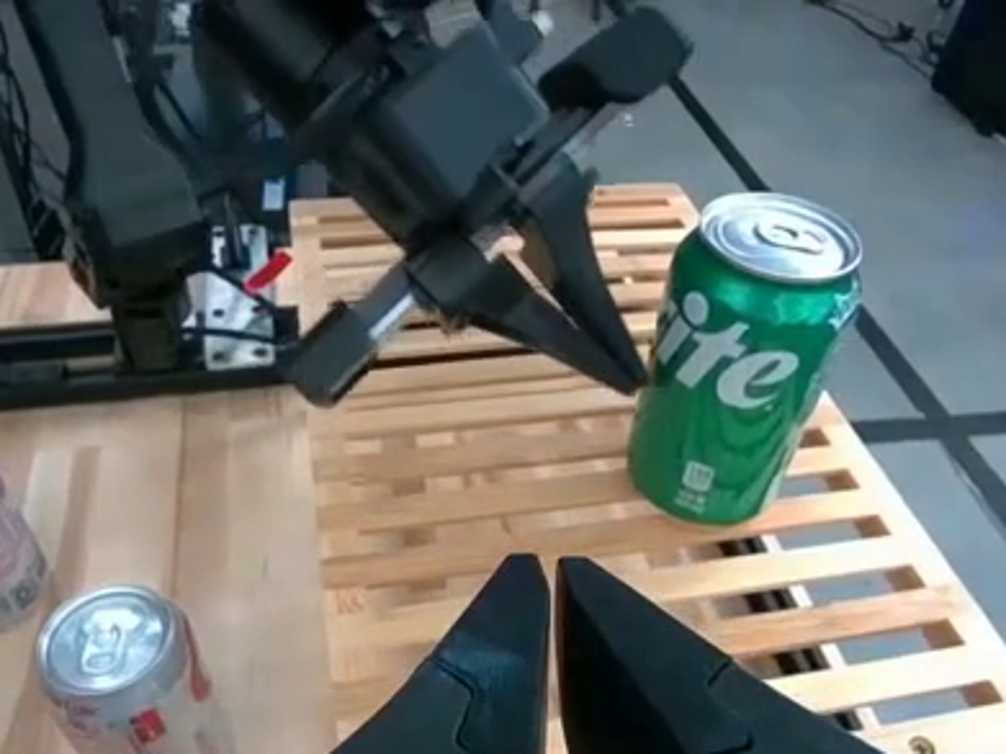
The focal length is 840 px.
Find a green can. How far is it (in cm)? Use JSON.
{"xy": [762, 294], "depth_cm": 26.8}
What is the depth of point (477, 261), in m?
0.29
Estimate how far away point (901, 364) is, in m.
2.10
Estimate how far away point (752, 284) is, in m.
0.27
